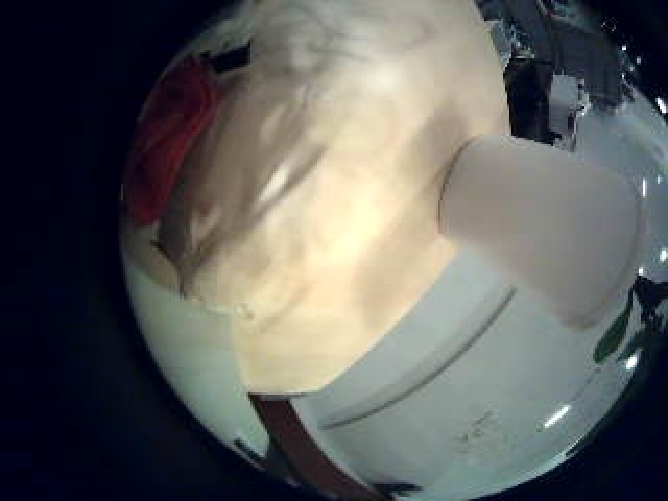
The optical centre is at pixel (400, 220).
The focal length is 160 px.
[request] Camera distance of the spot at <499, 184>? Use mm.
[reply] 122
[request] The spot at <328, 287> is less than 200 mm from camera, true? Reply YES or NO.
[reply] YES
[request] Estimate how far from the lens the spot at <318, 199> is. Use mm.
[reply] 95
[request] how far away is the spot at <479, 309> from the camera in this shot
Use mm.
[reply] 560
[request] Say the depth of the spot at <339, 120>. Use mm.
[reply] 80
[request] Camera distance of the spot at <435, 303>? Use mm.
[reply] 657
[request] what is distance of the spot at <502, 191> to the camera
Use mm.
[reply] 120
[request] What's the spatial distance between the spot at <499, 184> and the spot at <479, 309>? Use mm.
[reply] 644
